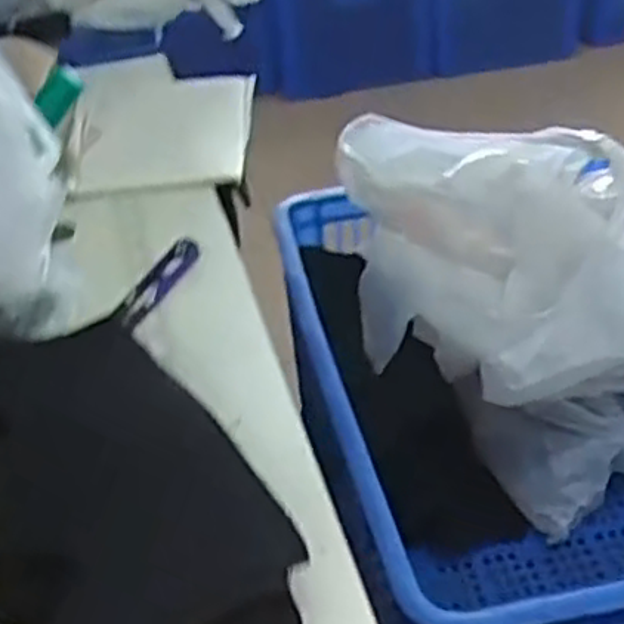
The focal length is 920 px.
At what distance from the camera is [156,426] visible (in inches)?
16.21

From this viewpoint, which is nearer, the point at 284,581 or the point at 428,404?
the point at 284,581

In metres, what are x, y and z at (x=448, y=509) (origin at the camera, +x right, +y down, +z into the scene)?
(0.143, 0.207, 0.952)

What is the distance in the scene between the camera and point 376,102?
212.9cm

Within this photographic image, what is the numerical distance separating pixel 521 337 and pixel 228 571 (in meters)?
0.532

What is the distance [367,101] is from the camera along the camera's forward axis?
82.89 inches

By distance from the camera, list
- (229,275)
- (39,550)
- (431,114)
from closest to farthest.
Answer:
(39,550) < (229,275) < (431,114)

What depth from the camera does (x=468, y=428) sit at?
0.951m

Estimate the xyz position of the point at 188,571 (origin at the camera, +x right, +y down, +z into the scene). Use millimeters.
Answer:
(-47, 98, 342)

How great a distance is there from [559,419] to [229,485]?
0.629 metres

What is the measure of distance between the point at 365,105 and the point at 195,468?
71.04 inches

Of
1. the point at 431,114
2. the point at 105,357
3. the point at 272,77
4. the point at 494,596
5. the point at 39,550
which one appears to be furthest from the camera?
the point at 272,77

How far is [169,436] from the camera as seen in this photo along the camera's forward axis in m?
0.408

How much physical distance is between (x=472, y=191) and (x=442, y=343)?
0.493ft

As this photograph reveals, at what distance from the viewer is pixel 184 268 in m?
0.567

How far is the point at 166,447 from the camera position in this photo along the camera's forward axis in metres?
0.401

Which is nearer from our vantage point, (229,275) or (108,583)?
(108,583)

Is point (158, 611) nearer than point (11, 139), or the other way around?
point (158, 611)

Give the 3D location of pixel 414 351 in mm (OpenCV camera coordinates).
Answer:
(103, 40, 925)

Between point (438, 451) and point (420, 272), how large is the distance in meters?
0.200

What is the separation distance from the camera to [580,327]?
824 mm

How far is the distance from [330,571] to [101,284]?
0.879 ft

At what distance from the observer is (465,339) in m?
0.828
